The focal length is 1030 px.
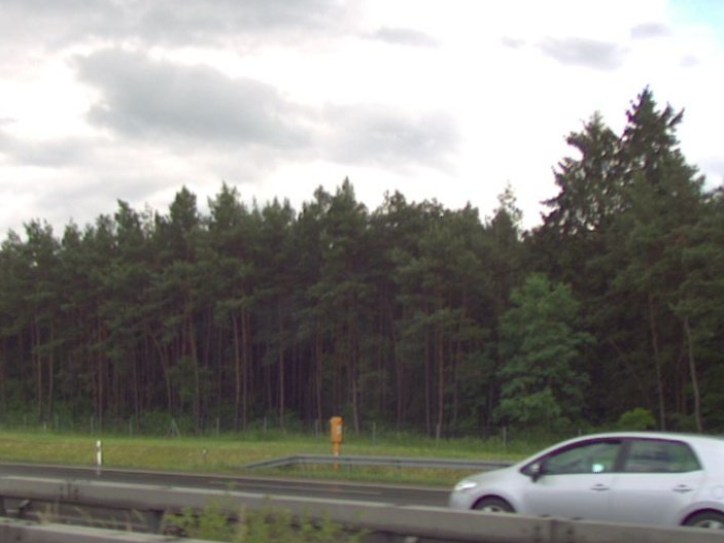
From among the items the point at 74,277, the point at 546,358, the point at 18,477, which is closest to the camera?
the point at 18,477

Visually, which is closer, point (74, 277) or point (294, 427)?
point (294, 427)

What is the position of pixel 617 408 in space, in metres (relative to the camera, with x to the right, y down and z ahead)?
(13.17, 7.05, 55.44)

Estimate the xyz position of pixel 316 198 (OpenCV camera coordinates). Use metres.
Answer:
(-2.81, -4.17, 61.66)

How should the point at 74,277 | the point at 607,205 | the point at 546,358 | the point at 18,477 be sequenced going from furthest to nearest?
the point at 74,277
the point at 607,205
the point at 546,358
the point at 18,477

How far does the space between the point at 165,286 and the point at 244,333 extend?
5585mm

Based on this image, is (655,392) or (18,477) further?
(655,392)

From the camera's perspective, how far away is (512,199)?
6500 centimetres

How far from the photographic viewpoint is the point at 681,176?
183 feet

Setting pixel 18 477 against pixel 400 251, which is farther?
pixel 400 251

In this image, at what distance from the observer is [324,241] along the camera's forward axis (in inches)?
2253

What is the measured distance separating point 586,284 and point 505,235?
568 cm

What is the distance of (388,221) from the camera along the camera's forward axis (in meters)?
64.4

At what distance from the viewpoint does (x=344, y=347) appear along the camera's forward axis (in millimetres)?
56090

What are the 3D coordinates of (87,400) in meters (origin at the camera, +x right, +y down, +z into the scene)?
(-21.18, 9.56, 76.91)

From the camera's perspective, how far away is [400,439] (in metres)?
55.2

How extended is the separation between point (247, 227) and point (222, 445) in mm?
12481

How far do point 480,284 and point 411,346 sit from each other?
180 inches

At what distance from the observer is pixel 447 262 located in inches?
2087

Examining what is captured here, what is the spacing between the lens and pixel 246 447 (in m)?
55.5

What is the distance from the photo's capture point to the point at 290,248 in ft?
193

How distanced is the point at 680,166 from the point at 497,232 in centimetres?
1253

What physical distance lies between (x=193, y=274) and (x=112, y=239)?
12928mm
